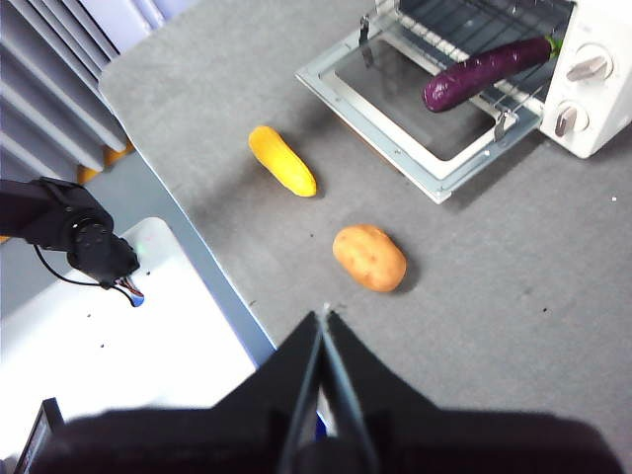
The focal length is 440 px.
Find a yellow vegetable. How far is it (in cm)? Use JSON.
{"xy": [269, 147], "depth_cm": 59.9}
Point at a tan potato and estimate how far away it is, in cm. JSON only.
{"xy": [365, 251], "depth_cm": 48.6}
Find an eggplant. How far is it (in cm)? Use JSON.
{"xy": [466, 78], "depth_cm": 47.3}
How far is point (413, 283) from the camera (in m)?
0.52
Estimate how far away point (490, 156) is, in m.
0.52
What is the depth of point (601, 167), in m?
0.53
